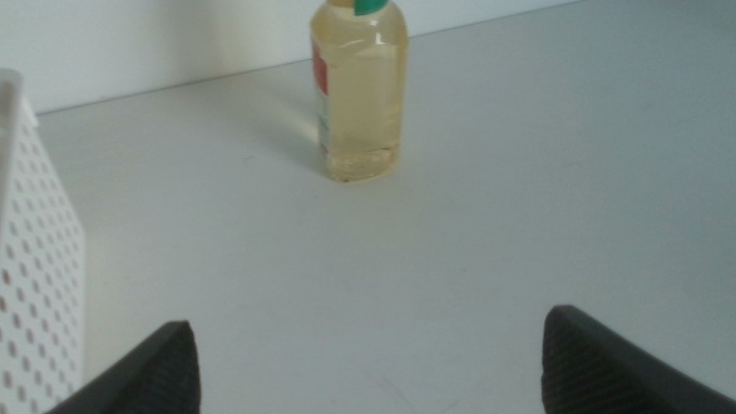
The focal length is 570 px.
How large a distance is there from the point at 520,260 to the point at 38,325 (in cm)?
30.2

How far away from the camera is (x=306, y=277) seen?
1.297ft

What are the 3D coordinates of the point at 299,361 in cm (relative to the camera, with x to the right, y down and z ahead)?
(-4.3, 9.6, 35.2)

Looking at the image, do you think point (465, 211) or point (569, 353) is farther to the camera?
point (465, 211)

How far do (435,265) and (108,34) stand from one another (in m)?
0.34

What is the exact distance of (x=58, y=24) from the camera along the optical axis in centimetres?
46.6

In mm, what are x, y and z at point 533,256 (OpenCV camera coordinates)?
(118, 35, 407)

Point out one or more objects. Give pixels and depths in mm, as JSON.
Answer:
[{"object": "dustbin", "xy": [33, 274], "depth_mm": 300}]

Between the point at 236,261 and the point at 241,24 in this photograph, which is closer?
the point at 236,261

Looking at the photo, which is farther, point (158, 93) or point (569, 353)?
point (158, 93)

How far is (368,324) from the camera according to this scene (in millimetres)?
370

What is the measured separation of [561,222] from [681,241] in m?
0.08

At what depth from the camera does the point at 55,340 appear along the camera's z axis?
31.5 cm

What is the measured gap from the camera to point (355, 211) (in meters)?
0.44

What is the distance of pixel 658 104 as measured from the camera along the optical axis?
0.52 metres

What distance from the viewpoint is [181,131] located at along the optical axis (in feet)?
1.65

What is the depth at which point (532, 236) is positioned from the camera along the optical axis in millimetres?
420

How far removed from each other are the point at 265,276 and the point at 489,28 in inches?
14.90
